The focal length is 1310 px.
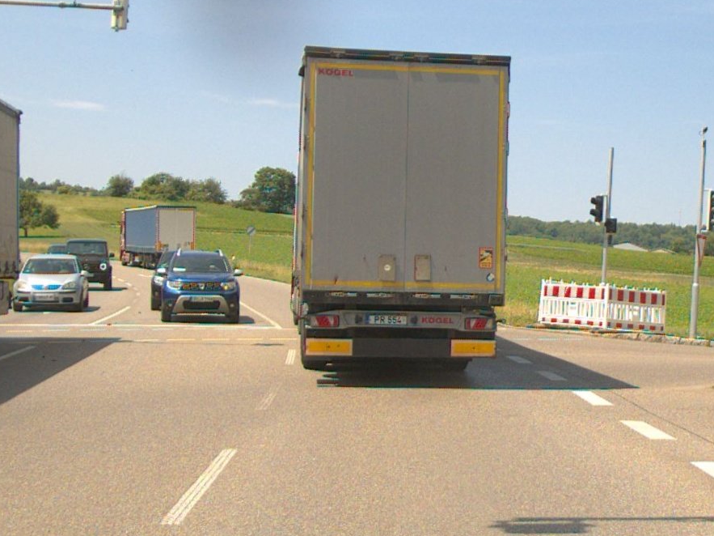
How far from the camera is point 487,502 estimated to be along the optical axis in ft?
28.3

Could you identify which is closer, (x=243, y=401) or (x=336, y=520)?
(x=336, y=520)

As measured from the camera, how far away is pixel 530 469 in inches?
391

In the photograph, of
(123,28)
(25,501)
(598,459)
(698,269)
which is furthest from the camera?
(698,269)

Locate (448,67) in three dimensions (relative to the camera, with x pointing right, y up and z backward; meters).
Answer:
(1.10, 2.29, -15.63)

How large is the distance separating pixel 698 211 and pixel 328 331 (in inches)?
610

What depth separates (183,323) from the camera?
31.4 metres

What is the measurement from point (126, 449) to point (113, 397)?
165 inches

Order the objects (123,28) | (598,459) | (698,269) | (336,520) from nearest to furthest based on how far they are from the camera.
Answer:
(336,520)
(598,459)
(123,28)
(698,269)

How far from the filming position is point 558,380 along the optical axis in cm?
1788

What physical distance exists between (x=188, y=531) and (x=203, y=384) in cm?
908

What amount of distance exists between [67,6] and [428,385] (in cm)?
1023

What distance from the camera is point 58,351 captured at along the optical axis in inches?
871

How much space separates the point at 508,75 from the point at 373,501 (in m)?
8.26

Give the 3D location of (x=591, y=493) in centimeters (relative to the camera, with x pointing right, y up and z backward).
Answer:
(162, -148, -892)

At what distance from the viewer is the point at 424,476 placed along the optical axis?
9482 millimetres

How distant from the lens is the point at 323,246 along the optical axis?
15.6 meters

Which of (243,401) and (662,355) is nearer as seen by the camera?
(243,401)

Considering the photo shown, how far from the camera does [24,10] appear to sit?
23.0m

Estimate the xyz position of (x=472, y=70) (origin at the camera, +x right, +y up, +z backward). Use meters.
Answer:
(1.40, 2.27, -15.69)

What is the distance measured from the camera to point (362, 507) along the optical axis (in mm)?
8379

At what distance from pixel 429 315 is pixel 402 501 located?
413 inches

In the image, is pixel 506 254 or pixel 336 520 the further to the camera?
pixel 506 254
